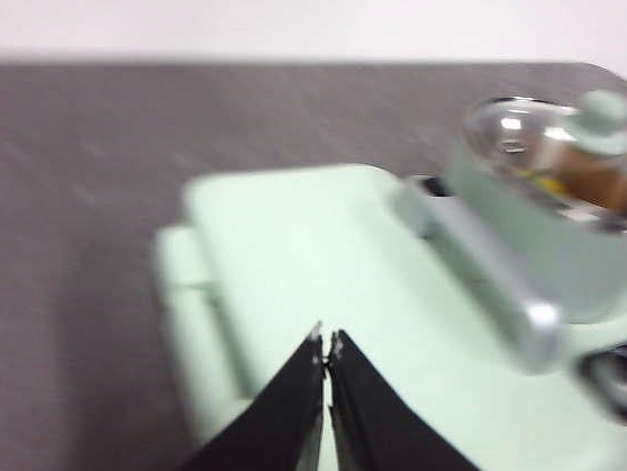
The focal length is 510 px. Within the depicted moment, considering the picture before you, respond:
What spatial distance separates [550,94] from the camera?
802 millimetres

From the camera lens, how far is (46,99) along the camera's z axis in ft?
1.790

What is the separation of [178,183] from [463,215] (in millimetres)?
285

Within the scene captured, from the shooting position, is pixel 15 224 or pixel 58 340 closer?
pixel 58 340

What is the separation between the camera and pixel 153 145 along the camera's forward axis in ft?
1.716

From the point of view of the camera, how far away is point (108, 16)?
0.616 m

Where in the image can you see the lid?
(566, 159)

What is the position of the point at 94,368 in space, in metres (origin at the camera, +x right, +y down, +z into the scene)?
(-0.138, 0.084, 0.329)

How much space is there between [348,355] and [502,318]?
0.202 m

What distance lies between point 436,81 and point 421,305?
553 millimetres

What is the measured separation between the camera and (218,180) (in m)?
0.351

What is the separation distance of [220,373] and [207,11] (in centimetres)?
54.2

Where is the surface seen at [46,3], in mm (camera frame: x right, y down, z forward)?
(-302, -263, 585)

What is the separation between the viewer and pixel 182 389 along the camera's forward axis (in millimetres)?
328

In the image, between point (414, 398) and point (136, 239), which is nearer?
point (414, 398)

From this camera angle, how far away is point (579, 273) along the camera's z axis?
32.6cm

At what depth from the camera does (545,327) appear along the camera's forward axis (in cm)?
25.5

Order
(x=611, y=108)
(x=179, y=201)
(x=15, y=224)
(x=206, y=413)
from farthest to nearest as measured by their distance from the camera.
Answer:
(x=179, y=201) → (x=15, y=224) → (x=611, y=108) → (x=206, y=413)
